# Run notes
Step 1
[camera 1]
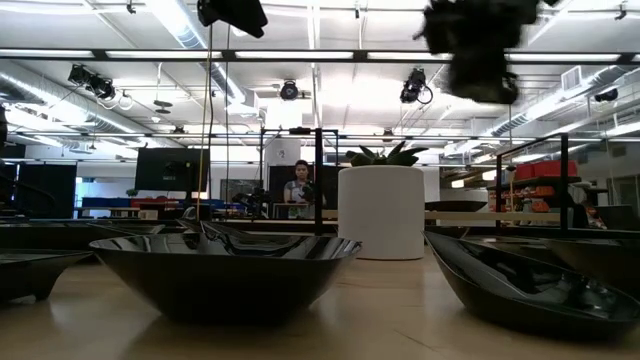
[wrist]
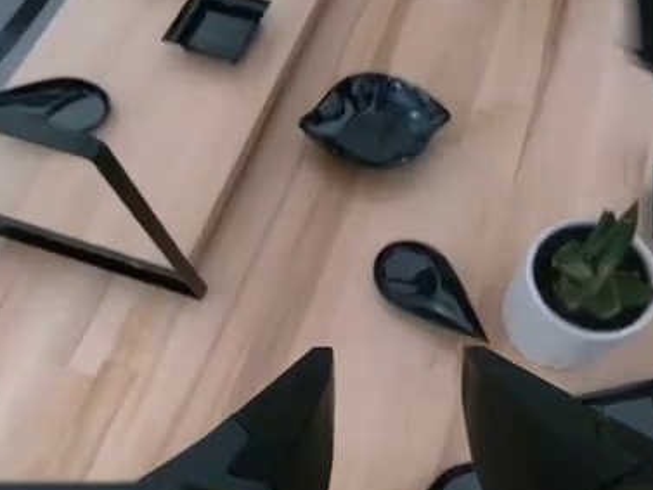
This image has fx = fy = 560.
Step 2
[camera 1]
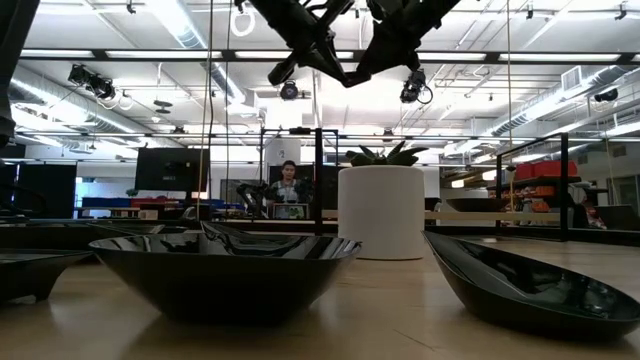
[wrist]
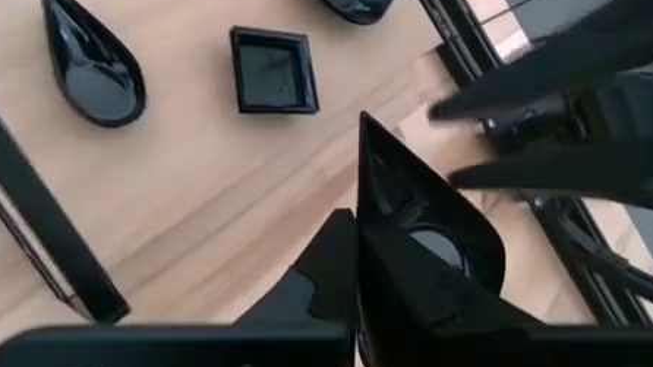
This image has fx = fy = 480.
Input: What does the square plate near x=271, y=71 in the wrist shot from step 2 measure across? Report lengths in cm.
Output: About 5.8 centimetres, judging by the image.
